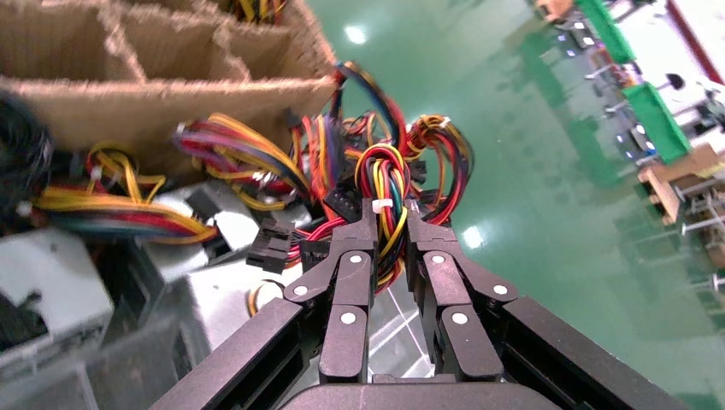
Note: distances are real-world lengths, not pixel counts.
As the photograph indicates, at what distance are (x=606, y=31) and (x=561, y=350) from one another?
237.19 inches

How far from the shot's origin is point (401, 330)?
1.740 ft

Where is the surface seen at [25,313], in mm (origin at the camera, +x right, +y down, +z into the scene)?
(-176, 54, 192)

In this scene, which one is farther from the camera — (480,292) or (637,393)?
(480,292)

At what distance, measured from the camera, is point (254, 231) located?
0.988 ft

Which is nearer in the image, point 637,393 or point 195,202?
point 637,393

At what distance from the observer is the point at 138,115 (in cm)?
27.8

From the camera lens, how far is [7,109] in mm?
197

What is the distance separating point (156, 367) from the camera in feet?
1.128

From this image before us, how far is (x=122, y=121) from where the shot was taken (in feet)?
0.900

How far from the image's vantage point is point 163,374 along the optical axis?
1.135 ft

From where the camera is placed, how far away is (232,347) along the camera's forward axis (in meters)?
0.081

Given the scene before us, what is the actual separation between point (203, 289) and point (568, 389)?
23.7 centimetres

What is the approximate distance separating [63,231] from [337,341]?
9.37 inches

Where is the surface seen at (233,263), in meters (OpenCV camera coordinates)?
(-0.100, 0.042, 0.283)

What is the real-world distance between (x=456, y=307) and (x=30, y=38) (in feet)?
1.224

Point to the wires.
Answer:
[386, 175]

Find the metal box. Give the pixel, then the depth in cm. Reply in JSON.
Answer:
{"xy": [221, 295], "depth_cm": 26.3}

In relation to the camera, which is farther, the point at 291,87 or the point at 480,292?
the point at 291,87
